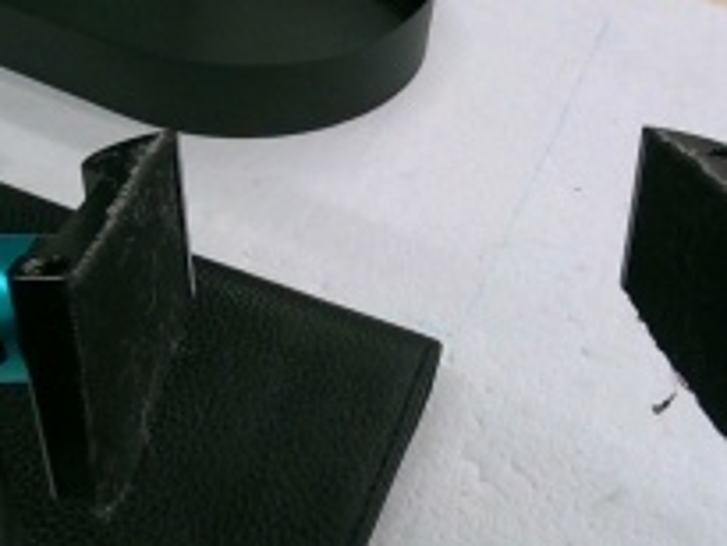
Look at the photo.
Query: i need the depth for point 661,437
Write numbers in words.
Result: Nineteen centimetres.
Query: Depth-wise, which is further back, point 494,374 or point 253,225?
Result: Point 253,225.
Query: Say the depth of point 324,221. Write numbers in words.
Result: Twenty-three centimetres.
